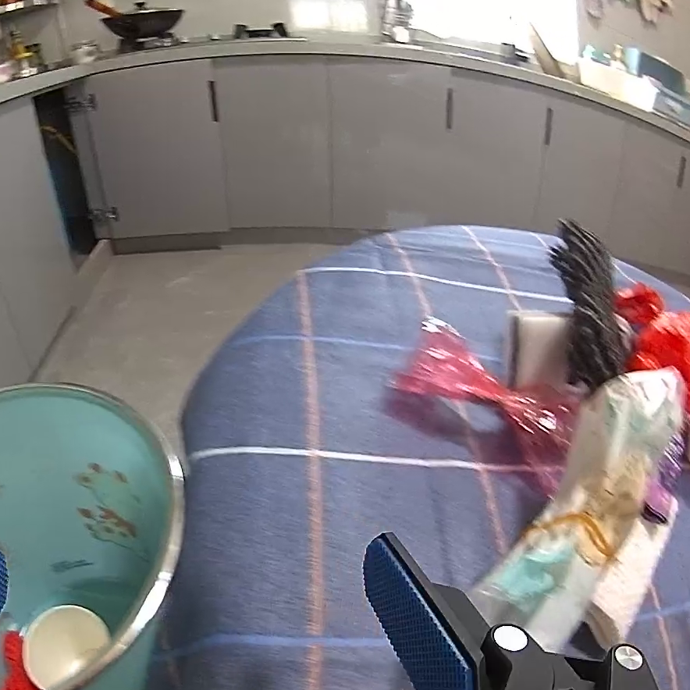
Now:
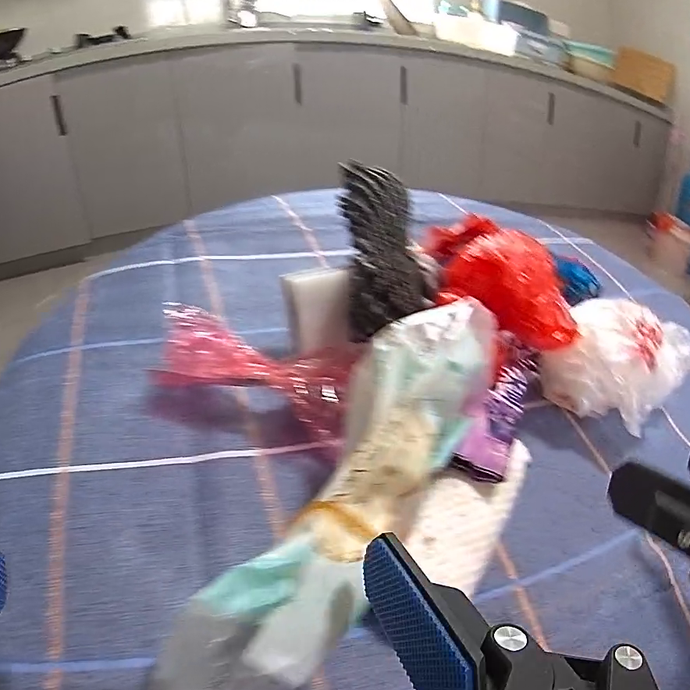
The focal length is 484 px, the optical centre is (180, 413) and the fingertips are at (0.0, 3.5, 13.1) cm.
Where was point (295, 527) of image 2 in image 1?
[546, 532]
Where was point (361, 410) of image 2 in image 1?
[586, 445]
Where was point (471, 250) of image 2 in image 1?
[659, 321]
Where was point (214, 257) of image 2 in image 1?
[422, 276]
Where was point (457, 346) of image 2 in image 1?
[672, 407]
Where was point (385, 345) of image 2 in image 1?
[616, 394]
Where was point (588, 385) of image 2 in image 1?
out of view
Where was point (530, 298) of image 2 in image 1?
out of view
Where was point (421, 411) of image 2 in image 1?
[643, 454]
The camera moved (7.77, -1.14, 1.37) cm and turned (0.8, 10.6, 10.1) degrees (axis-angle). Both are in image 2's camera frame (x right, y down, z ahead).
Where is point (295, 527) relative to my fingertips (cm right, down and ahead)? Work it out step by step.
Match in image 1: (546, 532)
Lens distortion: too large to triangulate
Estimated depth ≈ 13.4 cm
Right of the camera ≈ 3.3 cm
Down from the camera ≈ 3.3 cm
Offset = (right, down, depth) - fingertips = (3.3, 3.3, 13.4) - (0.0, 3.5, 13.1) = (3.3, -0.2, 0.3) cm
Between the fingers? maybe
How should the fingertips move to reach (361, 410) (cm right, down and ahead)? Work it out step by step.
Match in image 1: (586, 445)
Lens distortion: too large to triangulate
Estimated depth ≈ 14.5 cm
Right of the camera ≈ 5.7 cm
Down from the camera ≈ -0.1 cm
Offset = (right, down, depth) - fingertips = (5.7, -0.1, 14.5) - (0.0, 3.5, 13.1) = (5.7, -3.6, 1.4) cm
Between the fingers? no
